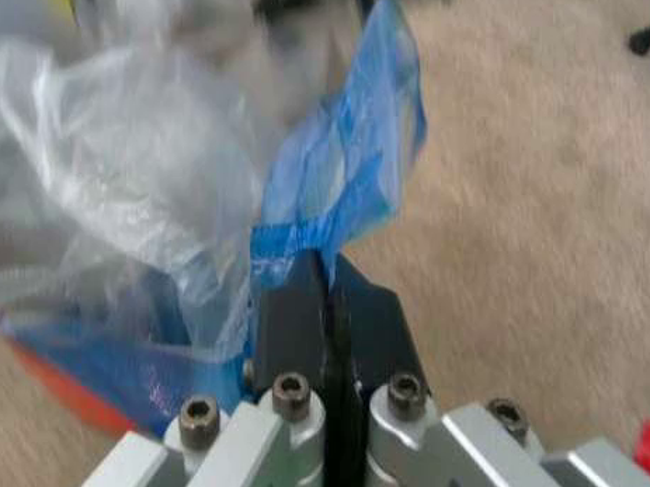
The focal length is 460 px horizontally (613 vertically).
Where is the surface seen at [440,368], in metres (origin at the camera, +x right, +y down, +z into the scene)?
(0.124, 0.102, 0.503)

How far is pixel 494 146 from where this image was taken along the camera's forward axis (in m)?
0.665

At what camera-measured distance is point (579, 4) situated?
2.777 feet

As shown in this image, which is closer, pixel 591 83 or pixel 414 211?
pixel 414 211

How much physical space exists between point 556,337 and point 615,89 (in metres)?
0.378

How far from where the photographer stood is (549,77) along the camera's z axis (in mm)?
744

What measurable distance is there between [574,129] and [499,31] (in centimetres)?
18.5

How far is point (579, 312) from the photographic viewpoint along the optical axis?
1.808ft

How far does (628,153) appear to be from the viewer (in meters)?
0.680

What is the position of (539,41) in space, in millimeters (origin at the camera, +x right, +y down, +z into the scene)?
(346, -245, 787)

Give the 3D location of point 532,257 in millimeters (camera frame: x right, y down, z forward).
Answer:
(253, 14, 582)

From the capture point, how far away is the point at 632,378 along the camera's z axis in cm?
51.9

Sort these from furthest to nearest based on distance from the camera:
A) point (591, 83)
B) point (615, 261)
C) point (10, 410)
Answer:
point (591, 83), point (615, 261), point (10, 410)

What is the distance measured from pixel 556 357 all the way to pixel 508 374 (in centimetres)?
5.9

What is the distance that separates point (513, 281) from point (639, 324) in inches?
5.54

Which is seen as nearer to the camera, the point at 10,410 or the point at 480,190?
the point at 10,410

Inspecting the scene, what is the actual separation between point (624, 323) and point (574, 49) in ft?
1.265

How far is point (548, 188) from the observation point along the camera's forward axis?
2.085 ft

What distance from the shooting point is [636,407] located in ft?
1.655

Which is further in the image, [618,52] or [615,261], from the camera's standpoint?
[618,52]

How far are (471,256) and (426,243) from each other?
0.055m

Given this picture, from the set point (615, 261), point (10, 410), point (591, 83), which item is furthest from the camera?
point (591, 83)

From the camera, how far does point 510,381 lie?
1.653 feet
